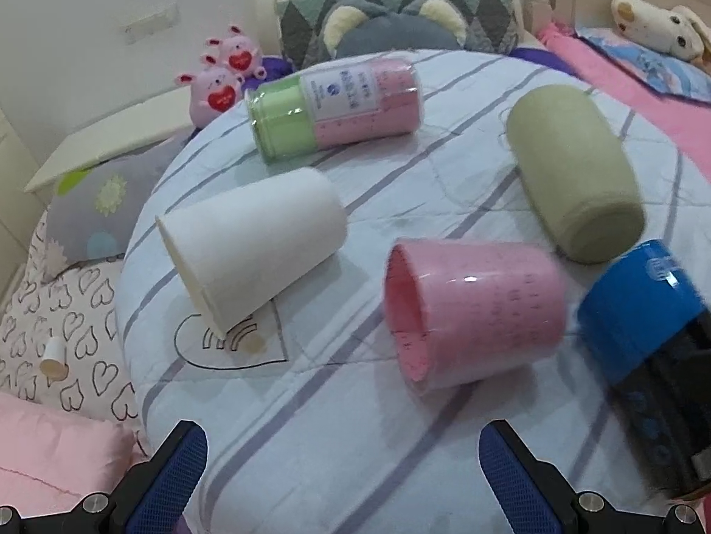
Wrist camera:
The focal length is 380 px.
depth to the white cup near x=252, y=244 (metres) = 0.168
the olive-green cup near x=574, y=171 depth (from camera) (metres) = 0.165
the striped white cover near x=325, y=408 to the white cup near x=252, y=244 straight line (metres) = 0.084
